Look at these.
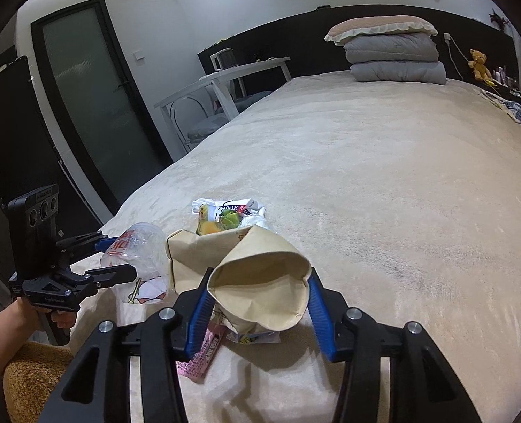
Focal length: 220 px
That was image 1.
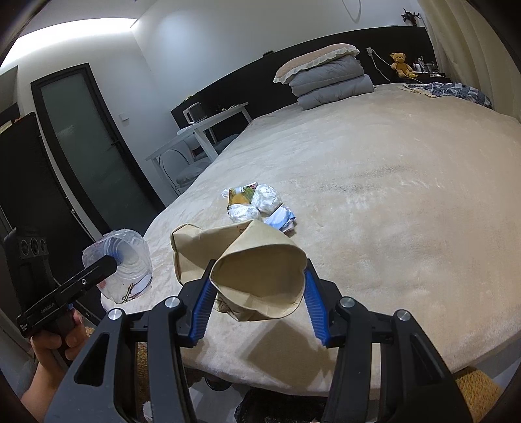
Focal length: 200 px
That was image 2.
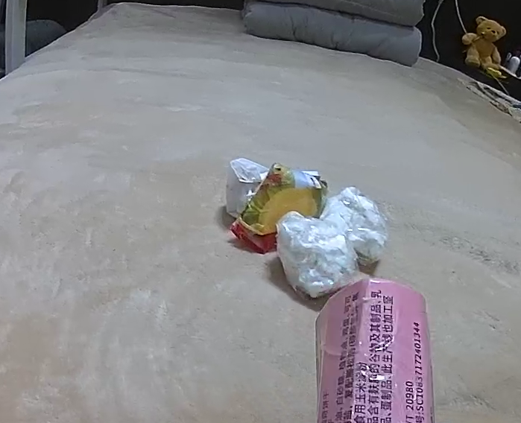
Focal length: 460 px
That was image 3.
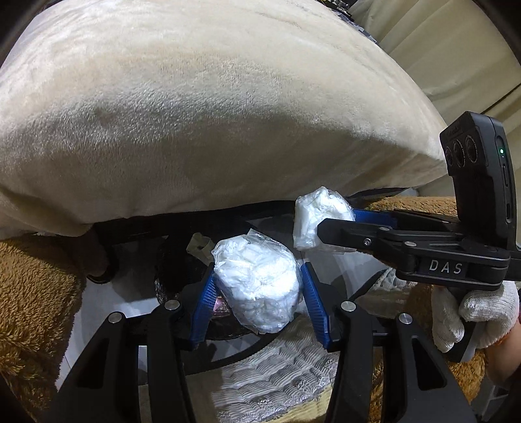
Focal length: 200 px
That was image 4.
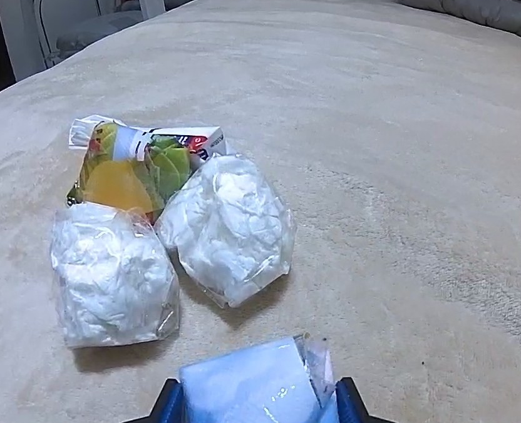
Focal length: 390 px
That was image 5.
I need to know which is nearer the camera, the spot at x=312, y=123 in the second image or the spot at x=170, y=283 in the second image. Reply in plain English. Looks like the spot at x=170, y=283 in the second image.
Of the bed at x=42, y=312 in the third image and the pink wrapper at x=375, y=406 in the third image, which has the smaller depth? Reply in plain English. Should be the pink wrapper.
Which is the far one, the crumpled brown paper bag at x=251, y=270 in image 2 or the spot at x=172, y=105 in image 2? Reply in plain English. The spot at x=172, y=105 in image 2 is further.
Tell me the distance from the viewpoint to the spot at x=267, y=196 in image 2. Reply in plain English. Roughly 35.4 centimeters from the viewpoint.
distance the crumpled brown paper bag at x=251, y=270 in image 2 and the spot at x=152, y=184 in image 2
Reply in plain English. 194.7 centimeters or so.
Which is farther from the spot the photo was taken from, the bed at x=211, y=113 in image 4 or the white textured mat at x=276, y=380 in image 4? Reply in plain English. The white textured mat.
